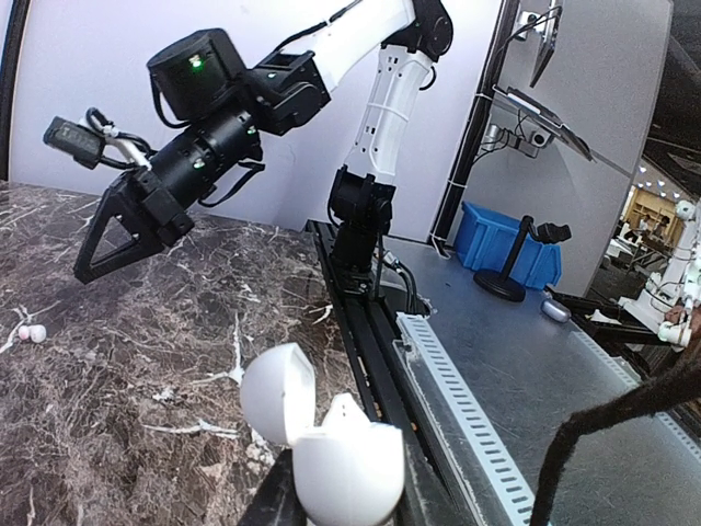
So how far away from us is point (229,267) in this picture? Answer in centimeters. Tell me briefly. In camera coordinates, point (229,267) has a depth of 48.8 cm.
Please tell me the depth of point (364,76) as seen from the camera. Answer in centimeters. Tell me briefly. Point (364,76) appears at a camera distance of 67.2 cm.
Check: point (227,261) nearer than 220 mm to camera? no
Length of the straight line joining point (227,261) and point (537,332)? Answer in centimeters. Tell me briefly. As the crow flies, point (227,261) to point (537,332) is 49.4 cm.
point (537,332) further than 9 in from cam yes
